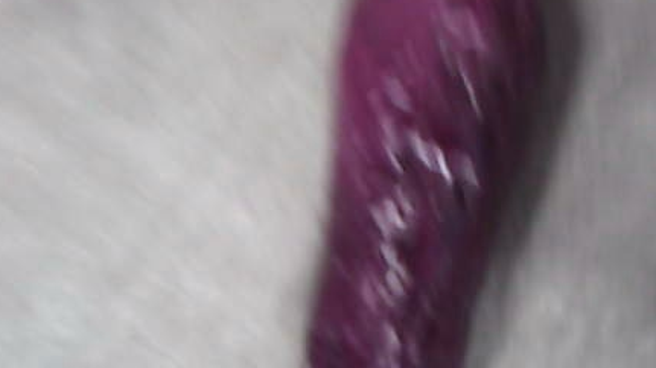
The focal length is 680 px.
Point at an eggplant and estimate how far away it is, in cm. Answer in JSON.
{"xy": [440, 50], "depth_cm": 13.5}
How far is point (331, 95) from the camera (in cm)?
17.0
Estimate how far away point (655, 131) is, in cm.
15.8
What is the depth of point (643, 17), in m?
0.155
